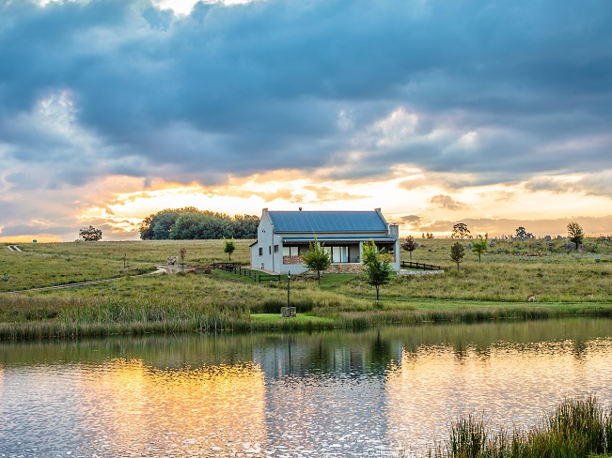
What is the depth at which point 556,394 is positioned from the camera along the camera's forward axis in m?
19.6

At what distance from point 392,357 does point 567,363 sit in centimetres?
678

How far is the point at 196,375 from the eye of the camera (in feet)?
82.0

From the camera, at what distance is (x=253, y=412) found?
61.7 feet

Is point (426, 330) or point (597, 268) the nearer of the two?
point (426, 330)

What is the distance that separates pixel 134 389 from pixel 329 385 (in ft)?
20.4

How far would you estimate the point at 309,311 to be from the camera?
45.7m

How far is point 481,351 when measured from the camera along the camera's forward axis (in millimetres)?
29994

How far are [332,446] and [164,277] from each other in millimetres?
52372

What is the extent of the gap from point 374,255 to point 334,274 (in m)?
14.9

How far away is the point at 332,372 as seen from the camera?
25308 millimetres

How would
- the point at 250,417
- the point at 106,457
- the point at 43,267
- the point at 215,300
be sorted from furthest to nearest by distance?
the point at 43,267 → the point at 215,300 → the point at 250,417 → the point at 106,457

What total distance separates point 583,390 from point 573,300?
108 feet

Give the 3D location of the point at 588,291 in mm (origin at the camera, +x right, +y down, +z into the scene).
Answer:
(22040, 4879, 55267)

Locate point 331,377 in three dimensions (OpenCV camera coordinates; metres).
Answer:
(0.86, 5.04, 24.08)

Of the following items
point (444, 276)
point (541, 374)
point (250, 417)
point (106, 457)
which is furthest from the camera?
point (444, 276)

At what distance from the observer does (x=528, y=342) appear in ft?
109

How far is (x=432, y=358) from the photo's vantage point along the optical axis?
92.9ft

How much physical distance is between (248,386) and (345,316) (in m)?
20.1

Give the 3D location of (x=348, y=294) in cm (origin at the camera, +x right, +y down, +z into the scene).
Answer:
(329, 508, 5544)

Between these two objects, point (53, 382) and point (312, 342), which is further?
point (312, 342)

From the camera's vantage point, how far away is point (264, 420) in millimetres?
17750

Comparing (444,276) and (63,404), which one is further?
(444,276)
